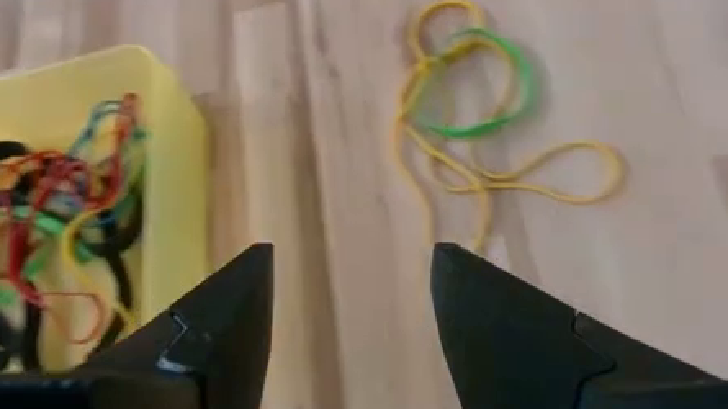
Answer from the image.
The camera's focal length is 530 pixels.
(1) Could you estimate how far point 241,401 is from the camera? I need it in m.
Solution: Around 0.077 m.
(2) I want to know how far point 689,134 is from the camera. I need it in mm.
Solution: Around 251 mm.
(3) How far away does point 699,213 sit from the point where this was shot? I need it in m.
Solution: Around 0.243 m.
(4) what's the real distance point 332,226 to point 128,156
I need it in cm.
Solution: Around 12.8 cm.
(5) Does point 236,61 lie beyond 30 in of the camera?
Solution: No.
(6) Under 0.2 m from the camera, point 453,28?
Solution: No.
